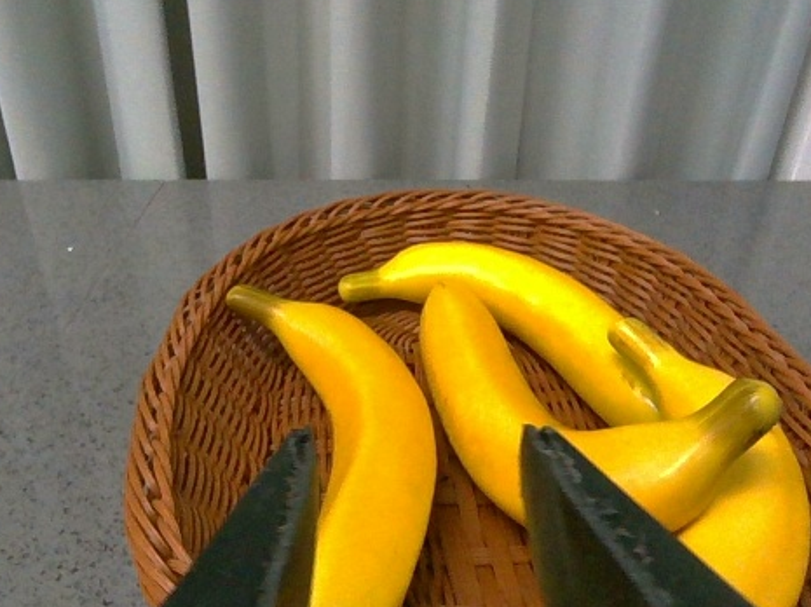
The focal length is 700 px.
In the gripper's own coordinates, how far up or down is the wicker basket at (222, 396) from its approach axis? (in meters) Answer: 0.125 m down
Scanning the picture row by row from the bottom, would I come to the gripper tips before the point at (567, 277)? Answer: yes
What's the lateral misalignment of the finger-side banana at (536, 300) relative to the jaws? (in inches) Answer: 3.6 in to the right
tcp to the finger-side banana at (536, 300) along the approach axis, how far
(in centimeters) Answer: about 22.9 cm
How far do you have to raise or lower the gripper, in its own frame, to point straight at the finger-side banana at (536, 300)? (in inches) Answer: 4.5 in down
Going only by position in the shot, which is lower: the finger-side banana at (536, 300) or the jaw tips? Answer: the jaw tips
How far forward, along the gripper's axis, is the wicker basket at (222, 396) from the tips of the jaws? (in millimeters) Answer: about 164 mm
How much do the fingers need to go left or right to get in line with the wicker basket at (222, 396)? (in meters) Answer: 0.059 m to the left
